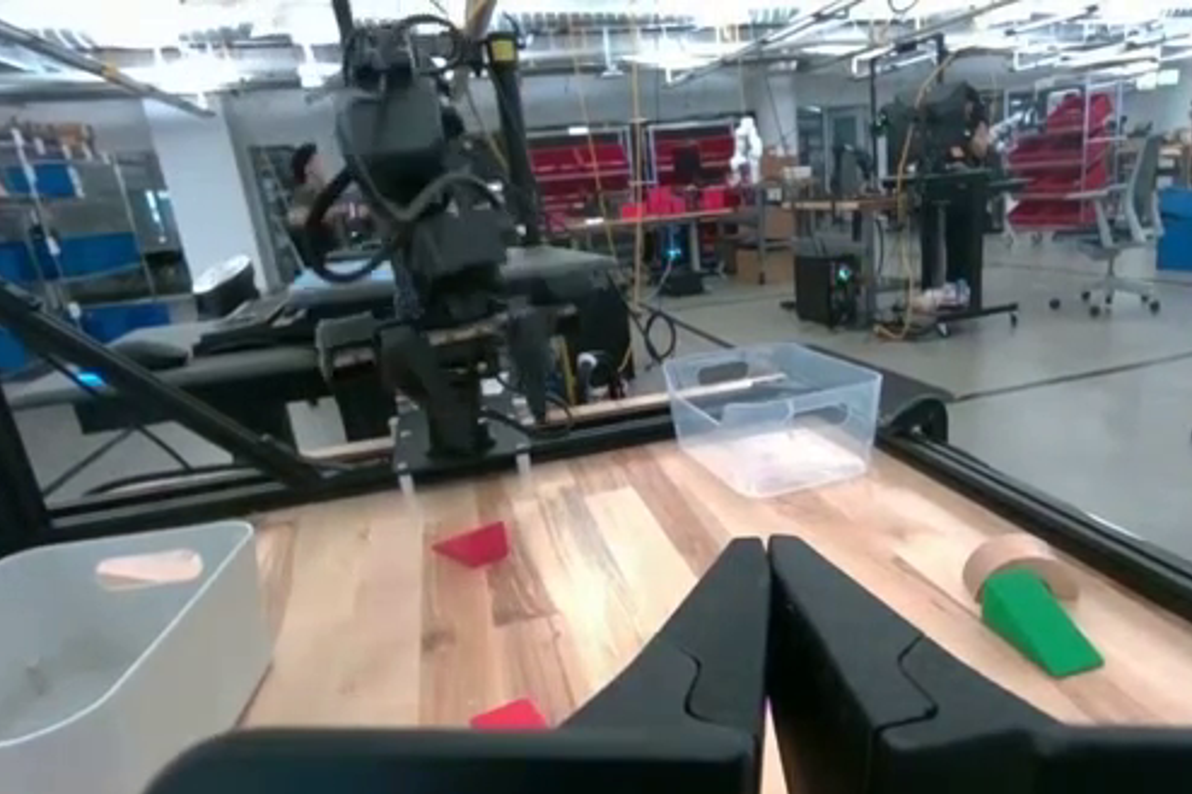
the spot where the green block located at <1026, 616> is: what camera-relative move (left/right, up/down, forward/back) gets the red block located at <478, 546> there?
right by 33.7 cm, down by 1.3 cm, back by 17.3 cm
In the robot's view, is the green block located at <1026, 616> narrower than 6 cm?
yes
